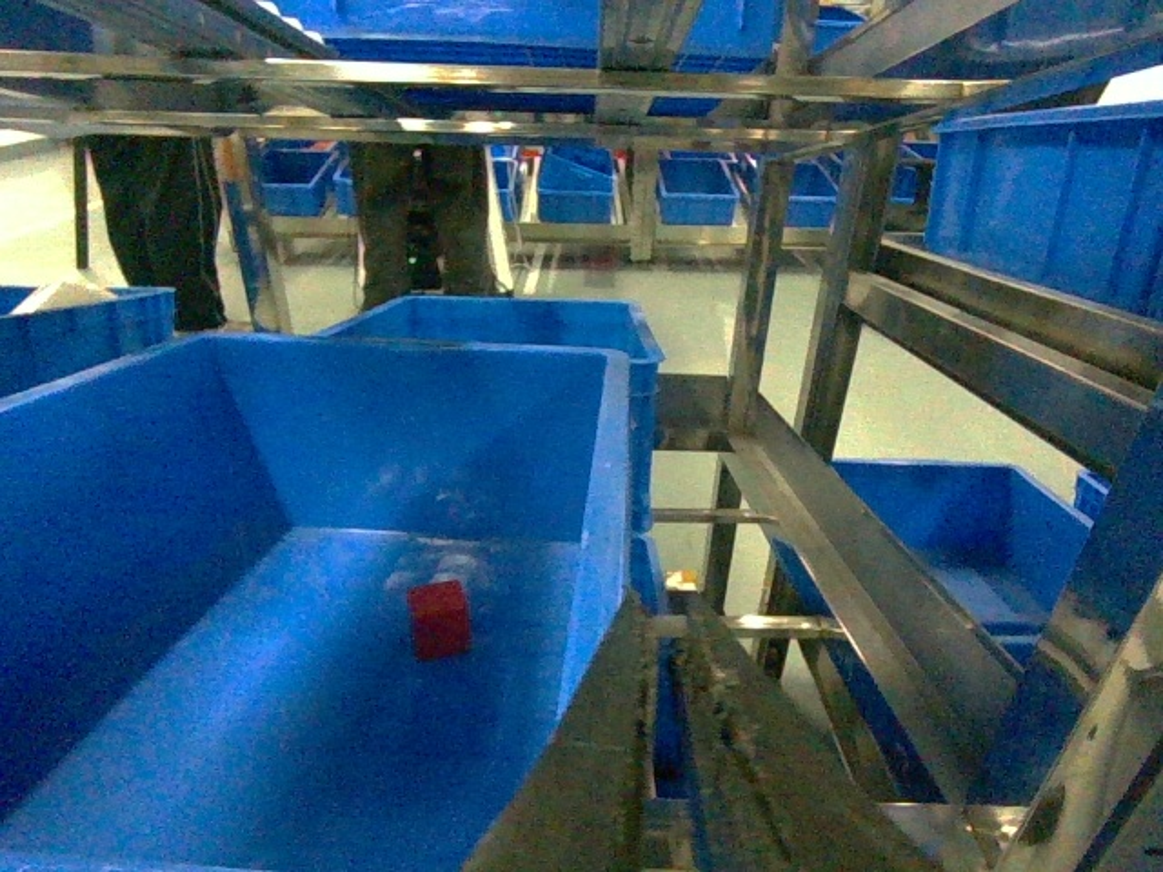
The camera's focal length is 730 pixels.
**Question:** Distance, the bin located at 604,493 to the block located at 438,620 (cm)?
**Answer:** approximately 21.3 centimeters

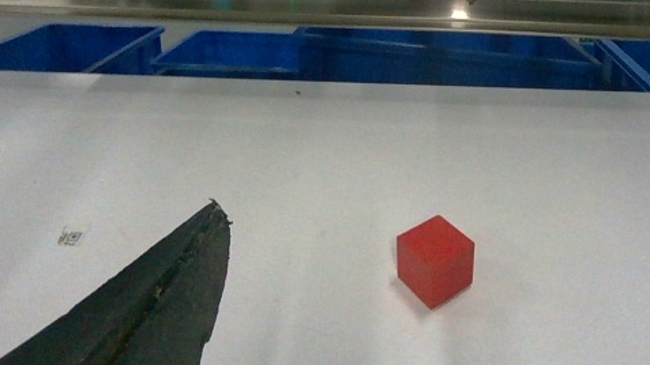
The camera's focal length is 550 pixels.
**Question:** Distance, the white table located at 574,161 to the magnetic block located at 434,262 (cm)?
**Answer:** approximately 20.5 centimeters

